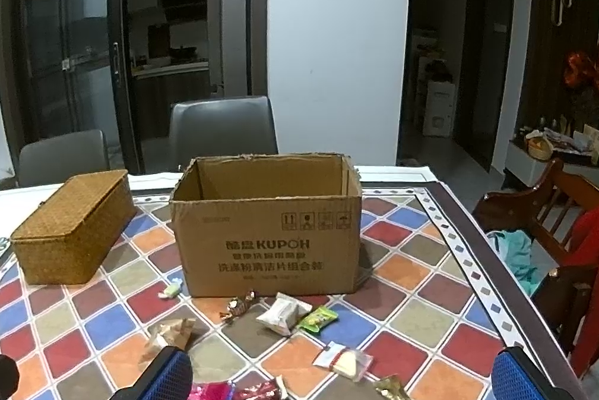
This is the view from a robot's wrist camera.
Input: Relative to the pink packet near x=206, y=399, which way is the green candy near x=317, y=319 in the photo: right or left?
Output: right
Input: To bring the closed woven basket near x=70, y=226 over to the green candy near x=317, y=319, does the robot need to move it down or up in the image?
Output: down
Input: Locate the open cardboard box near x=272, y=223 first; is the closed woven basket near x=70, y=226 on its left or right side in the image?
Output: left
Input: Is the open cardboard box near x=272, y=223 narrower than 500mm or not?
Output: yes
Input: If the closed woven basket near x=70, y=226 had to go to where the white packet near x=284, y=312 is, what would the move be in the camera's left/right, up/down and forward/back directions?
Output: 353mm to the right, then 108mm down, then 24mm back
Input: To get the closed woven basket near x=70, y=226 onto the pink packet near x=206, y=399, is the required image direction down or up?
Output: down
